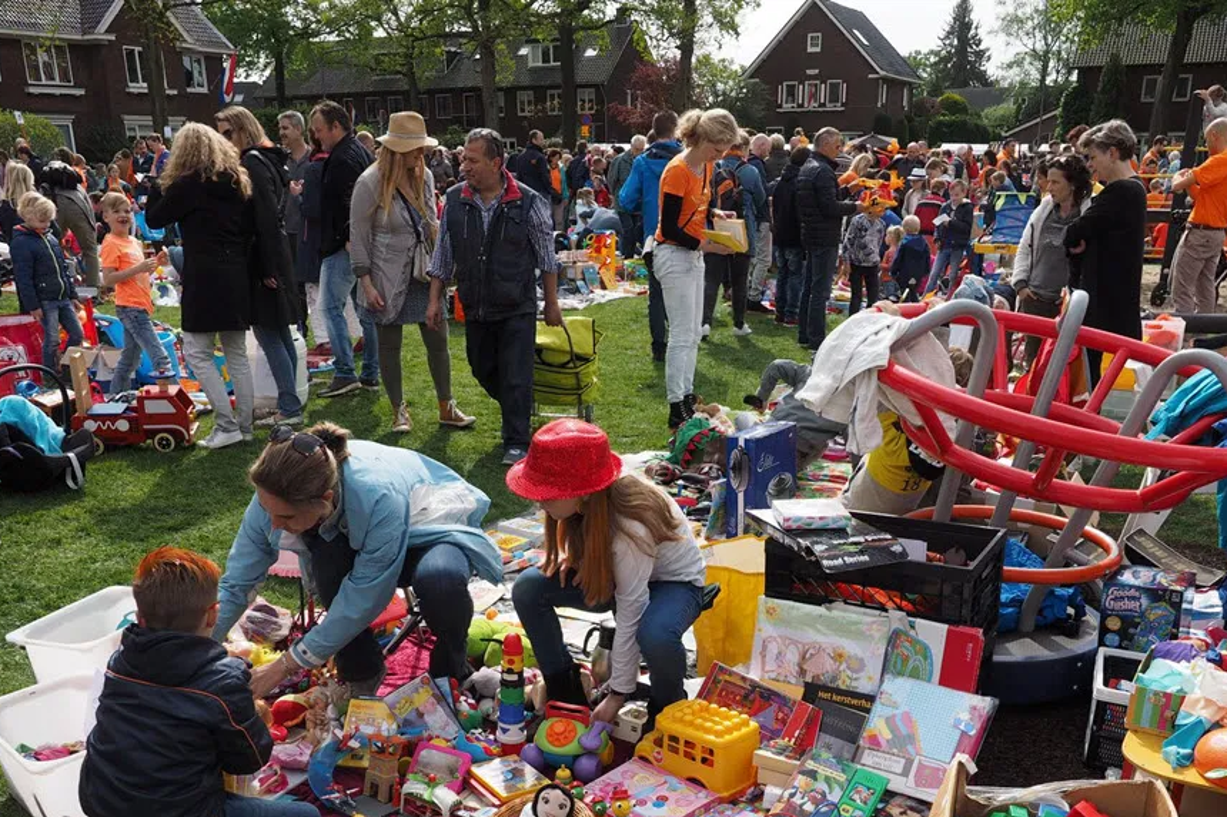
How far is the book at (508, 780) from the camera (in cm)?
342.2
